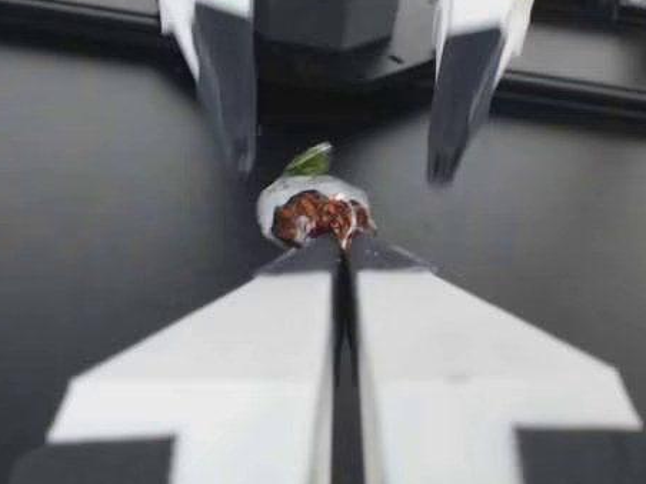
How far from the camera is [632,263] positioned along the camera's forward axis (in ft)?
1.65

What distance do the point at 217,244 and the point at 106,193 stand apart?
69 mm

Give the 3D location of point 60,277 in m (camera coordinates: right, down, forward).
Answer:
(-0.123, 0.017, 0.435)

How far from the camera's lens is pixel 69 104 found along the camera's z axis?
1.784 feet

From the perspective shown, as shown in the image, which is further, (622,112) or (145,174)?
(622,112)

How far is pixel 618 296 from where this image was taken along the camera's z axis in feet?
1.57

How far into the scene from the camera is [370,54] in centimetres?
59.2

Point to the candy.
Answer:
[312,214]

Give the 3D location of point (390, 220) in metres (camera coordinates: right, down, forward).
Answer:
(0.037, -0.012, 0.501)

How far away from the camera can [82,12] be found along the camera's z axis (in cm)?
59.6

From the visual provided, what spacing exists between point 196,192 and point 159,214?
2.8cm

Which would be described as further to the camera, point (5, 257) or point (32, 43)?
point (32, 43)

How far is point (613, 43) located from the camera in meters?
0.71

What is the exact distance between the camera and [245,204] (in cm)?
49.4

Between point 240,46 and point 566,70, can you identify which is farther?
point 566,70

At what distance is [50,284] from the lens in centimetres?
43.1

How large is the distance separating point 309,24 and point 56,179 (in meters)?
0.19

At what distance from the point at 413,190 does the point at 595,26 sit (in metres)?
0.30
